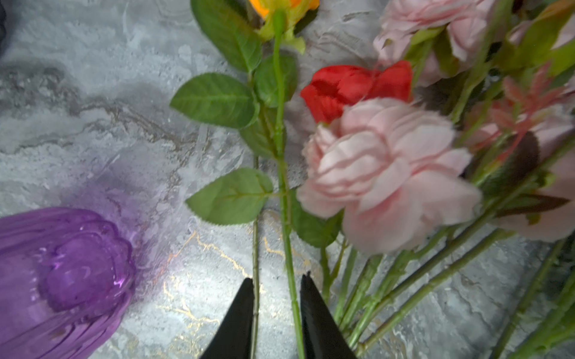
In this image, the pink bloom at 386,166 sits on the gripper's right.
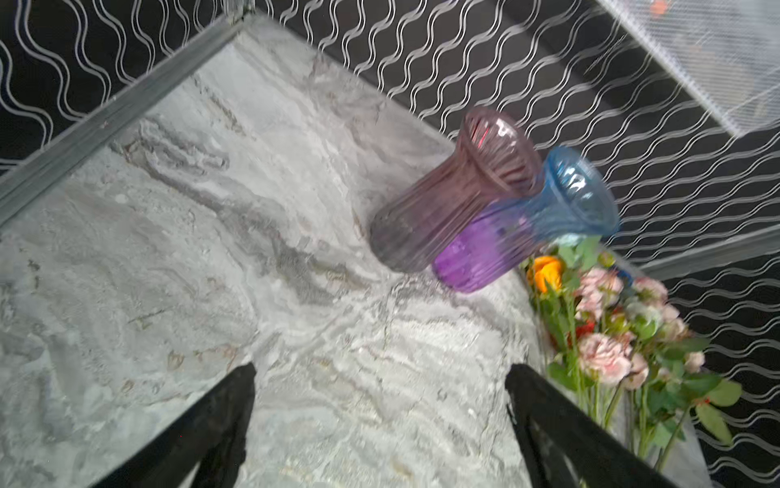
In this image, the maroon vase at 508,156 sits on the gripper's right.
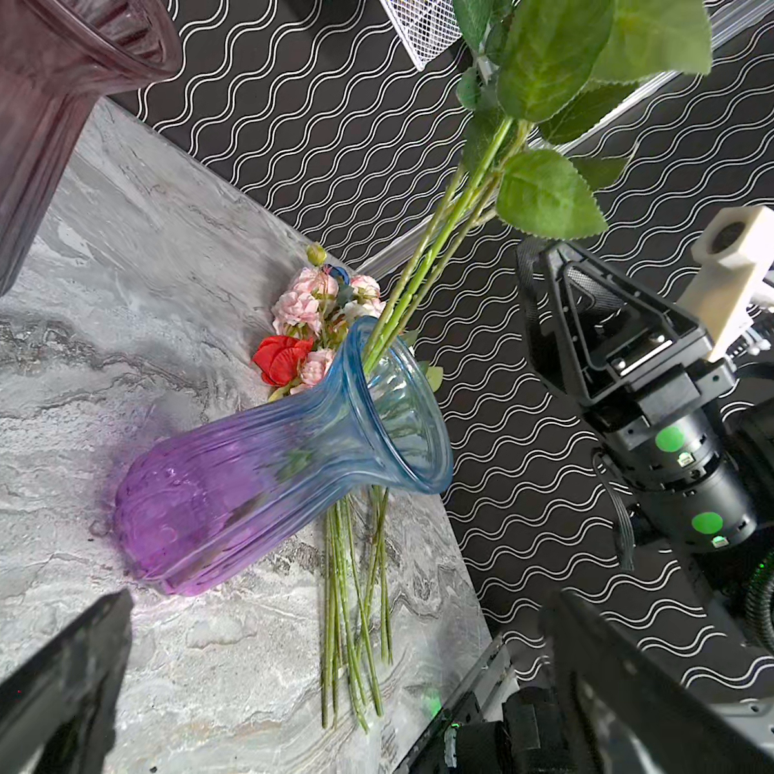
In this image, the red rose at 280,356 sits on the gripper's left.
